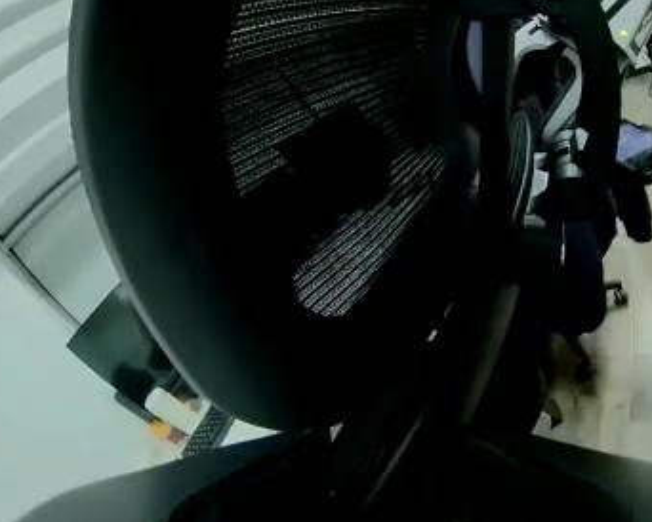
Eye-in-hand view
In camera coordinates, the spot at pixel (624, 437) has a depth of 48 cm.
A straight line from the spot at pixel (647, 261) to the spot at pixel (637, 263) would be 5 cm long.
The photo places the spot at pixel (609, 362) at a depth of 68 cm.
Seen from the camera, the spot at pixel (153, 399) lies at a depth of 77 cm.
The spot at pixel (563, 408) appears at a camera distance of 70 cm.
